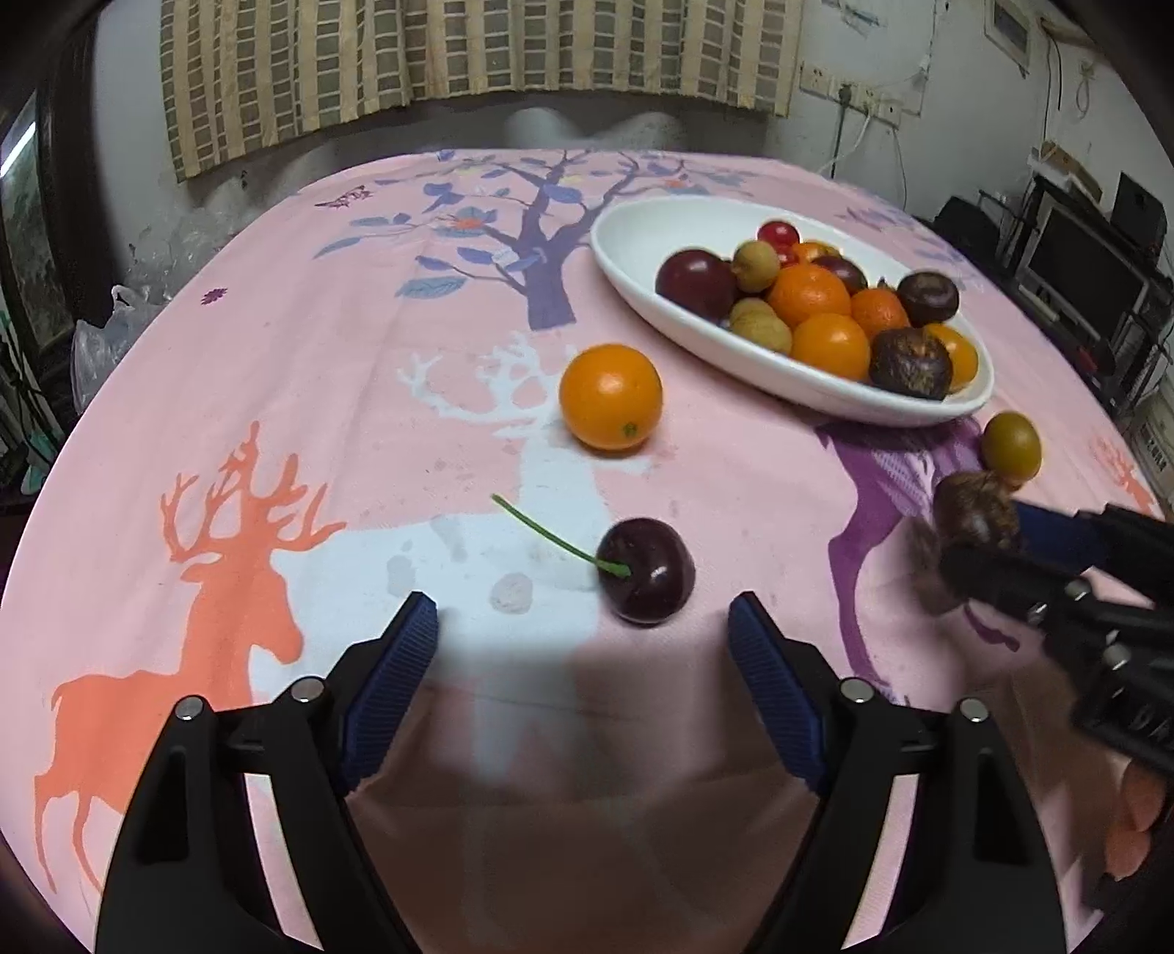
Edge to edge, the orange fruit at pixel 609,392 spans 4 cm.
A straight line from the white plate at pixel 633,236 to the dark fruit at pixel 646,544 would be 22 cm long.
